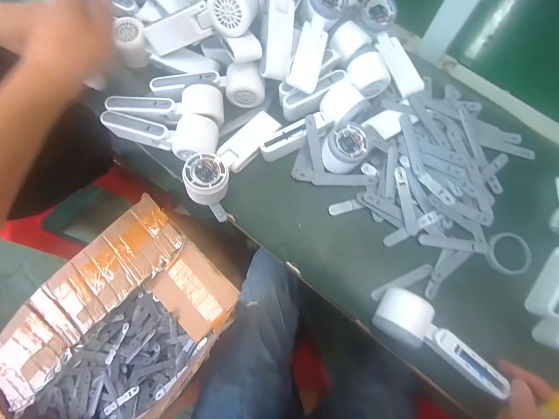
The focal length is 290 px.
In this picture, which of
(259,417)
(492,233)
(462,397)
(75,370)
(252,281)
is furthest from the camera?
(75,370)

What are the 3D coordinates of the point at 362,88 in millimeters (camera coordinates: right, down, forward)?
(122, -177, 419)

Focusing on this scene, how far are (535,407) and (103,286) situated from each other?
72.3 centimetres

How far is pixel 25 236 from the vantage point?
0.69m

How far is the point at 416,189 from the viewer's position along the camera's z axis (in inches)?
16.02

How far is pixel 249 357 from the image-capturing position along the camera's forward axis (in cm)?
48.9

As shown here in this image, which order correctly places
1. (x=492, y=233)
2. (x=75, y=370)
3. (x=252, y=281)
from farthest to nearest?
(x=75, y=370) > (x=252, y=281) > (x=492, y=233)

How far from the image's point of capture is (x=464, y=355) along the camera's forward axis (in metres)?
0.34

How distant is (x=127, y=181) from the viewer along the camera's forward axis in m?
0.88

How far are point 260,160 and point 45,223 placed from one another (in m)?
0.62

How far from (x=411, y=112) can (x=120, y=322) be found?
0.71 meters

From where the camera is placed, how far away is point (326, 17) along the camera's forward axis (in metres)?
0.41

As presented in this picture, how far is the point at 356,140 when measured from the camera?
0.39m

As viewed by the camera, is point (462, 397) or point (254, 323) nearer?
point (462, 397)

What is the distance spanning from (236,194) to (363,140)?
0.633ft

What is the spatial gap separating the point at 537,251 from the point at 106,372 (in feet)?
2.69

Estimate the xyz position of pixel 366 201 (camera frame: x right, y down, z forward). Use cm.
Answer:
(12.1, -1.2, 40.0)

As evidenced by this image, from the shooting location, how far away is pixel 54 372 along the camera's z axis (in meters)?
0.58

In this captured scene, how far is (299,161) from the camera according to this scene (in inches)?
16.74

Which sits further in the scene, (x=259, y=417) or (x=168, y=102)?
(x=259, y=417)

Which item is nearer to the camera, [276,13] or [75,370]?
[276,13]

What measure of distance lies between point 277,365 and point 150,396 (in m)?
0.33

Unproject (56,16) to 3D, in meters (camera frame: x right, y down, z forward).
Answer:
(-0.216, -0.188, 0.279)
